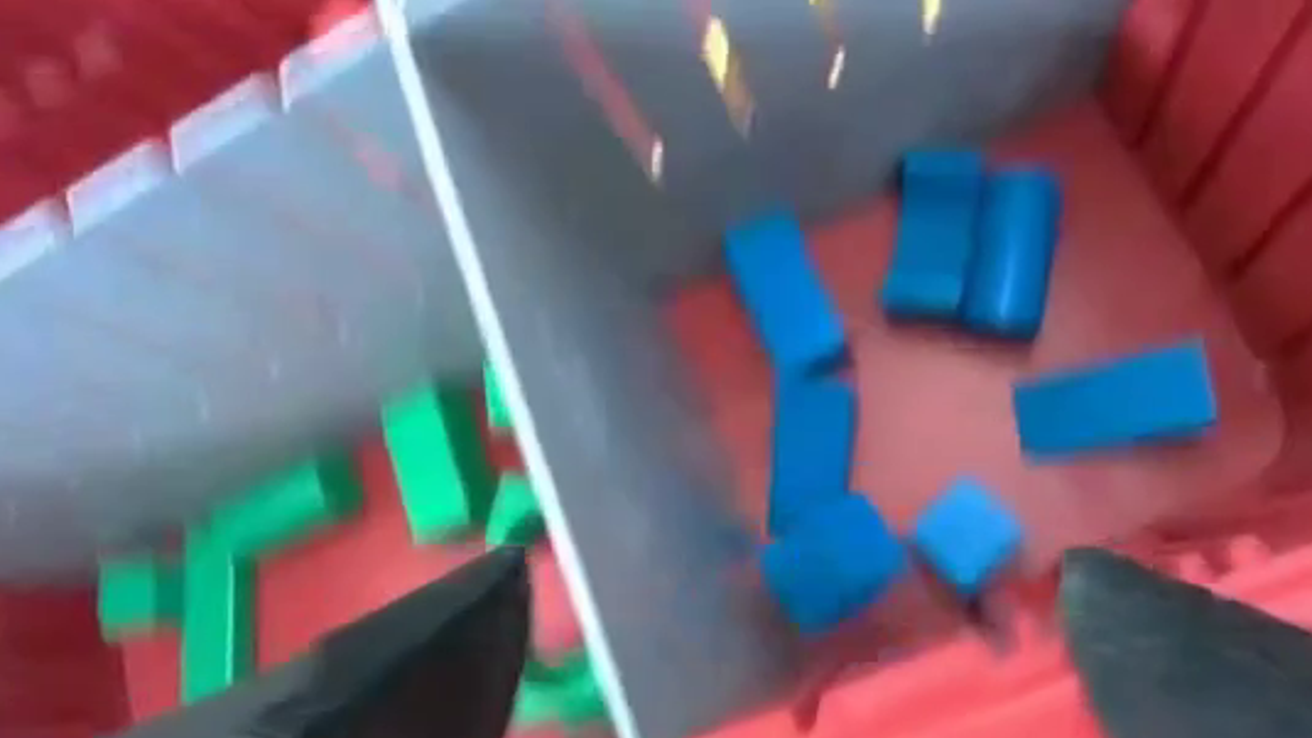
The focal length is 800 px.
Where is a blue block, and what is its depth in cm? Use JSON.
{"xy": [1131, 400], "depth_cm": 28.3}
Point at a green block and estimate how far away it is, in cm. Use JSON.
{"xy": [305, 498], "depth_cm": 36.1}
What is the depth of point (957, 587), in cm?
28.6
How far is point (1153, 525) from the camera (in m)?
0.28
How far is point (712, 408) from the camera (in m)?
0.34
